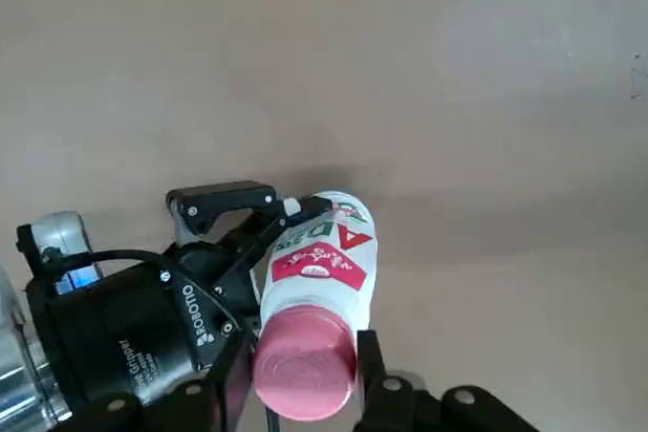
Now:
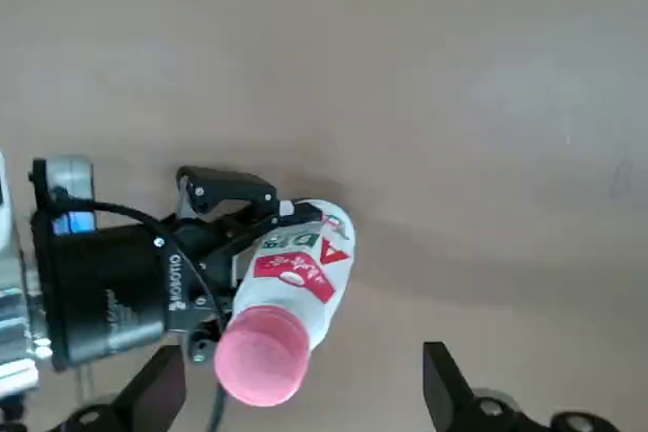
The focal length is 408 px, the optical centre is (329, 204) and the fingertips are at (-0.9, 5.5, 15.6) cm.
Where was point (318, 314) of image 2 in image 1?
[353, 302]
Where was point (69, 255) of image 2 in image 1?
[72, 314]
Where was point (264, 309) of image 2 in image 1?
[293, 311]
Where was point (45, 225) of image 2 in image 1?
[43, 291]
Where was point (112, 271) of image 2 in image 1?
[122, 319]
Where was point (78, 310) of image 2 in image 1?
[94, 372]
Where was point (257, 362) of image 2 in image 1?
[299, 369]
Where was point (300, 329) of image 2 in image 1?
[337, 322]
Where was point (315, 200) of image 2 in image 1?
[321, 193]
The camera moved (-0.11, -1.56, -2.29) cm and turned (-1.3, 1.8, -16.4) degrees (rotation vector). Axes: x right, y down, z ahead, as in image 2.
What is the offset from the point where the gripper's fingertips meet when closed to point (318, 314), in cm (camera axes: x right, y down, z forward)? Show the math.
In image 1: (353, 302)
Lens distortion: small
Without the rotation = (353, 302) rotated by (1.3, -1.8, 16.4) degrees = (313, 293)
Disparity in y = 293 - 314 = -21 px
Pixels from centre = 293 - 204 = 89 px
Depth = (focal length * move down - pixels from centre * move ahead) / disparity = (408 * (-1.56) - 89 * (-2.29)) / (-21) = (-636.48 - (-203.81)) / (-21) = -432.67 / (-21) = 20.6 cm
Right of the camera = (x - centre x) * depth / focal length = (318 - 329) * 20.6 / 408 = -0.6 cm
Down from the camera = (y - centre y) * depth / focal length = (314 - 204) * 20.6 / 408 = 5.6 cm
Offset = (right, down, depth) - fingertips = (-0.6, 5.6, 20.6) - (-0.9, 5.5, 15.6) = (0.3, 0.1, 5.0) cm
Would closing now pinch that exact spot? no
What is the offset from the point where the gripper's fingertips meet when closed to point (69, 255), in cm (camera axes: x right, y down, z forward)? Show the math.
In image 1: (72, 314)
Lens distortion: small
Without the rotation = (72, 314) rotated by (1.3, -1.8, 16.4) degrees = (35, 226)
Disparity in x = 35 - 69 = -34 px
Pixels from centre = 35 - 329 = -294 px
Depth = (focal length * move right - pixels from centre * move ahead) / disparity = (408 * (-0.11) - (-294) * (-2.29)) / (-34) = (-44.88 - 673.26) / (-34) = -718.14 / (-34) = 21.1 cm
Right of the camera ~ -13.6 cm
Down from the camera ~ 2.7 cm
Offset = (right, down, depth) - fingertips = (-13.6, 2.7, 21.1) - (-0.9, 5.5, 15.6) = (-12.7, -2.8, 5.5) cm
Would closing now pinch that exact spot? no
